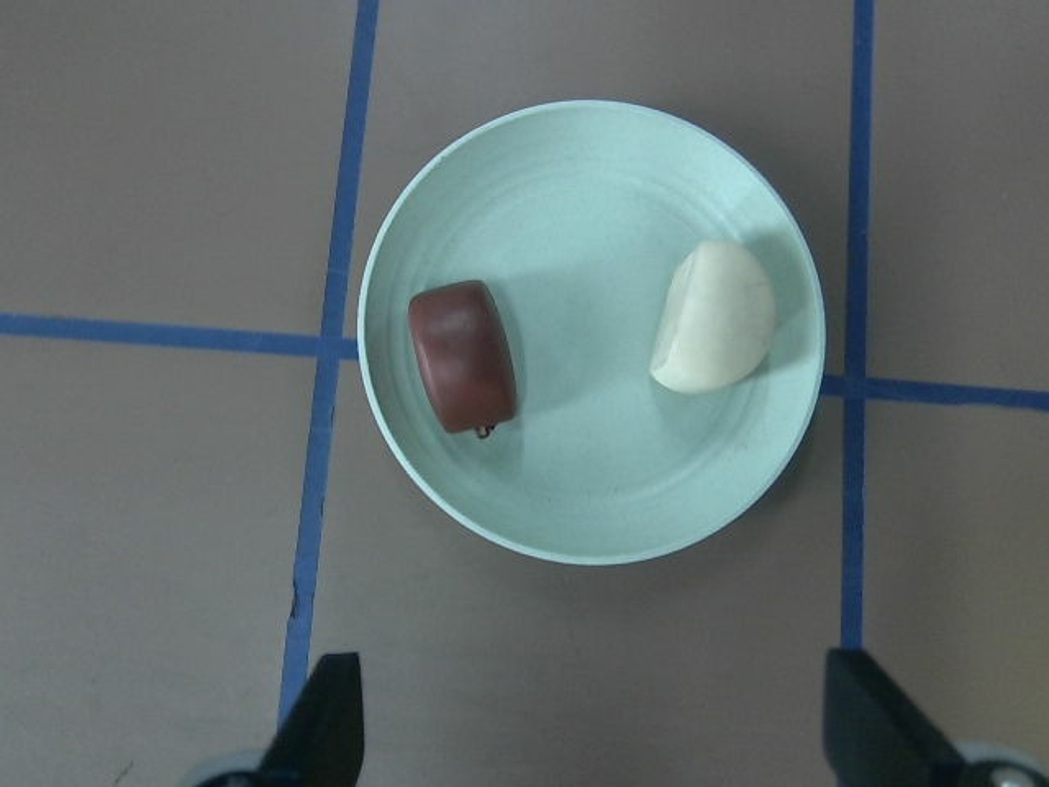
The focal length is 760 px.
For a 10 cm opening, is the pale green plate narrow enough?
=> No
depth from camera for the pale green plate
=> 34.9 cm
